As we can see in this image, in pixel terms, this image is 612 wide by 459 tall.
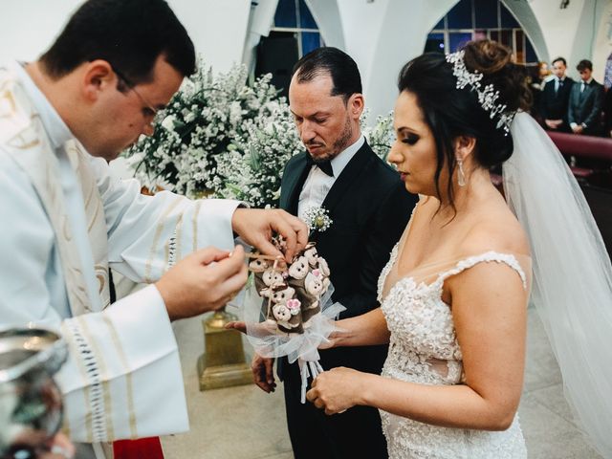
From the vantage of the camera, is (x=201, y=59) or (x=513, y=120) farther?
(x=201, y=59)

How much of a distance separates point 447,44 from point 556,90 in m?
5.18

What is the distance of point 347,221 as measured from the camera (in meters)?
2.27

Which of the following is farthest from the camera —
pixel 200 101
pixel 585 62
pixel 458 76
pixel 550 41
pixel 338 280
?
pixel 550 41

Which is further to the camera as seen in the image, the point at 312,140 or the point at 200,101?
the point at 200,101

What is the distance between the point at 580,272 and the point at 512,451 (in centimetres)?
64

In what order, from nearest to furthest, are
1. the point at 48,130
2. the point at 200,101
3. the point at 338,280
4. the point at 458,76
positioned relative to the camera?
the point at 48,130 < the point at 458,76 < the point at 338,280 < the point at 200,101

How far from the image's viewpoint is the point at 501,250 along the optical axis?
58.6 inches

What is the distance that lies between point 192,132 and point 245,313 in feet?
6.27

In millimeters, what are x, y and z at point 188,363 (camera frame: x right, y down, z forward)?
(-959, 1100, 4613)

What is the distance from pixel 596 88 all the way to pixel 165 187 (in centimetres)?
918

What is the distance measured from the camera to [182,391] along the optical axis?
1.27 meters

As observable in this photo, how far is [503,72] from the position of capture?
1635 mm

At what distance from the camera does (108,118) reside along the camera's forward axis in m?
1.33

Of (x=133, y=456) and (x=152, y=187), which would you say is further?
(x=152, y=187)

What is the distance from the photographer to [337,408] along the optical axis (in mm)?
1570

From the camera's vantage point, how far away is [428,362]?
1704 mm

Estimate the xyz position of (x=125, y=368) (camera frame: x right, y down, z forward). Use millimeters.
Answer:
(-379, 293, 1186)

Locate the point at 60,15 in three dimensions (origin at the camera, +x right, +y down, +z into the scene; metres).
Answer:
(-2.99, -2.60, 6.87)

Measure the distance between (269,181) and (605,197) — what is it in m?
3.81

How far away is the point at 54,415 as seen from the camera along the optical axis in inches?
21.9

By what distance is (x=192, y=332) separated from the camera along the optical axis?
17.4 ft

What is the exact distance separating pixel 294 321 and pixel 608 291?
1.08m
